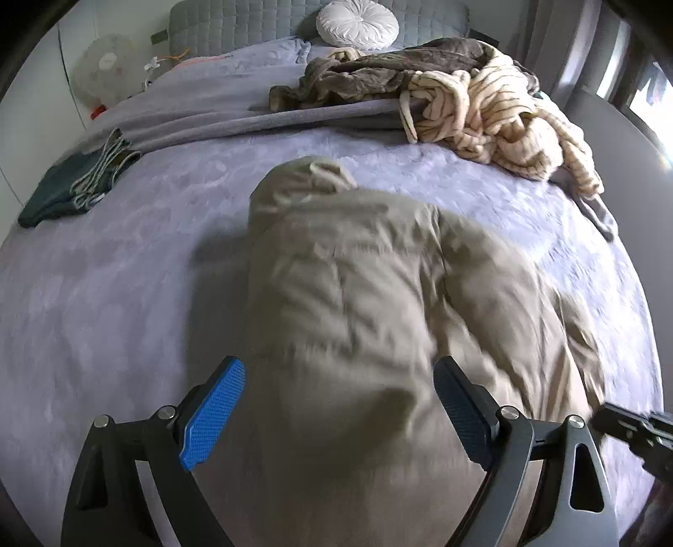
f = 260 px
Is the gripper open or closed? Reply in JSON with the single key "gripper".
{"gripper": "open"}
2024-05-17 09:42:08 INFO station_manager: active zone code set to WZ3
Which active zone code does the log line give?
Zone code WZ3
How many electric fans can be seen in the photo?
There is one electric fan.
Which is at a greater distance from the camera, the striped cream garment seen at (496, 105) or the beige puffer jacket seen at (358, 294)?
The striped cream garment.
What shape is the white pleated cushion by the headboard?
The cushion is round.
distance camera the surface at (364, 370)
Approx. 4.5 inches.
